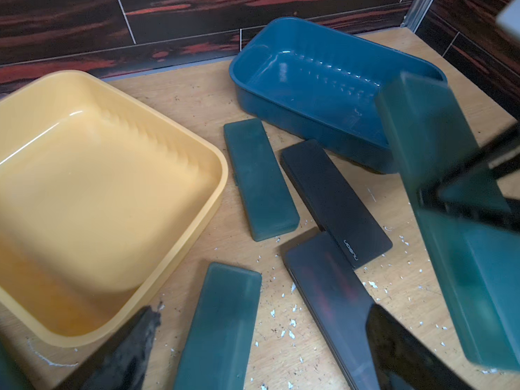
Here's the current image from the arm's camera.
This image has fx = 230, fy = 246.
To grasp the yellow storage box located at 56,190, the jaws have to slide left.
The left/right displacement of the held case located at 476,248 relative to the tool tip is 13 cm to the right.
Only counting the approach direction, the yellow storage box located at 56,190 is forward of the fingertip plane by 23 cm.
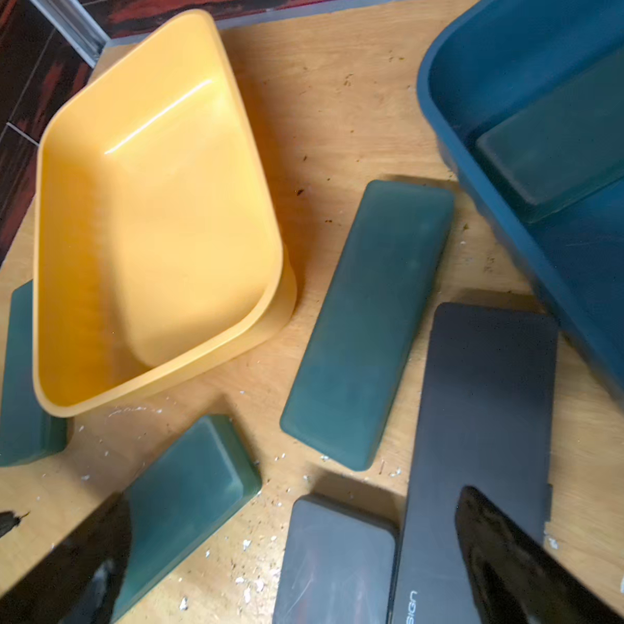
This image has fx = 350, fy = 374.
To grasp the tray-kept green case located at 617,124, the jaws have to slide right.
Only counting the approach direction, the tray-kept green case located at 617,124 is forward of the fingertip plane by 18 cm.
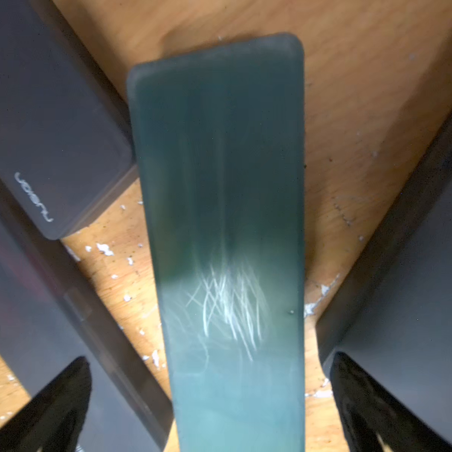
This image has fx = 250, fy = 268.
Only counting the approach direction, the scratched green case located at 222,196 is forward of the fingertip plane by 3 cm.
